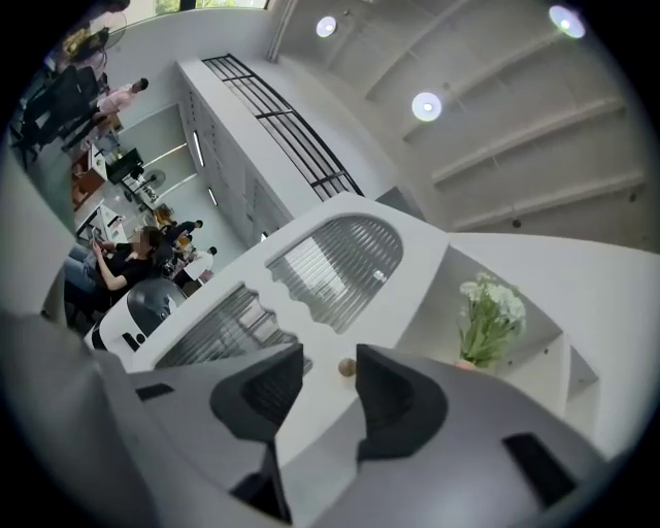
Query: Compute the depth of the knob at pixel column 348, row 365 in camera coordinates. I need it in m. Tell me briefly.
Result: The camera is separated from the knob at pixel column 348, row 365 by 0.15 m.
Query: the depth at the surface at column 298, row 147? I need it in m. Tell me briefly.
Result: The surface at column 298, row 147 is at a depth of 2.03 m.
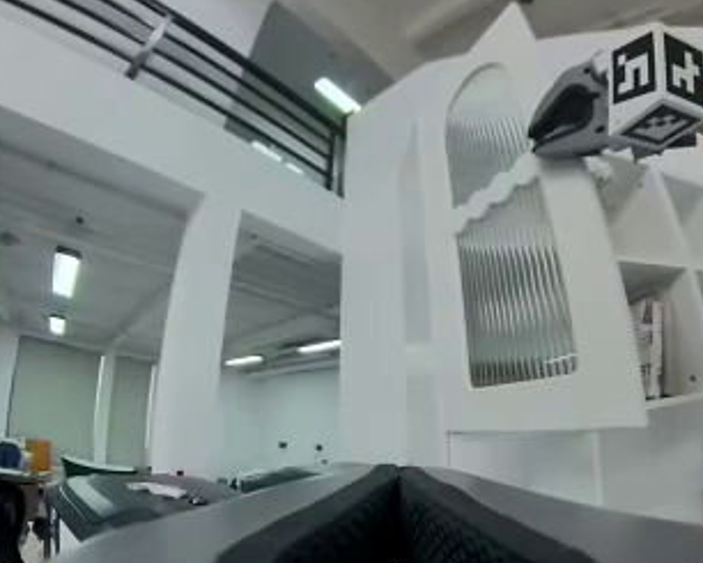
Query: Compute the depth of the surface at column 557, row 31 in camera coordinates. I need it in m. Tell me briefly.
Result: The camera is separated from the surface at column 557, row 31 by 3.41 m.
Query: the depth at the surface at column 391, row 65? I need it in m. Tell me briefly.
Result: The surface at column 391, row 65 is at a depth of 3.96 m.
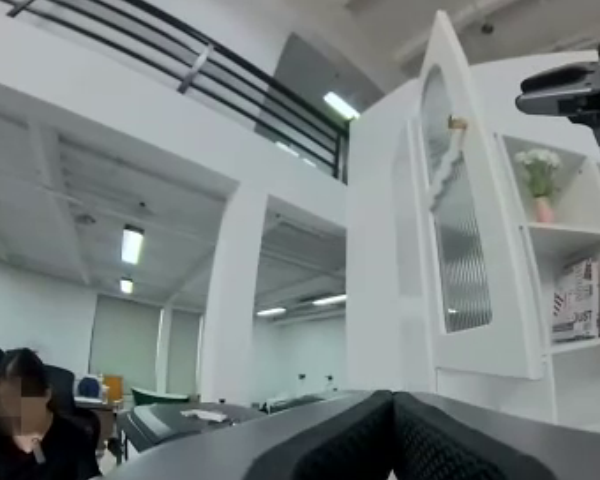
Query: Compute the depth of the surface at column 420, row 233 in camera coordinates. I need it in m. Tell me briefly.
Result: The camera is separated from the surface at column 420, row 233 by 0.52 m.
Query: the depth at the surface at column 560, row 41? I need it in m. Tell me briefly.
Result: The surface at column 560, row 41 is at a depth of 2.31 m.
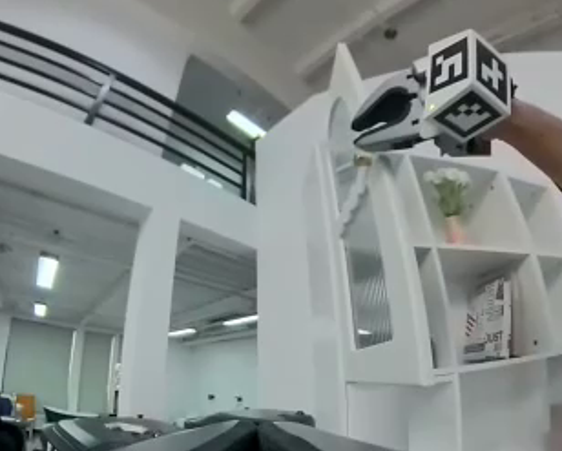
Query: Compute the depth of the surface at column 156, row 314 in camera coordinates. I need it in m. Tell me briefly.
Result: The camera is separated from the surface at column 156, row 314 by 1.53 m.
Query: the depth at the surface at column 298, row 112? I need it in m. Tell me briefly.
Result: The surface at column 298, row 112 is at a depth of 2.76 m.
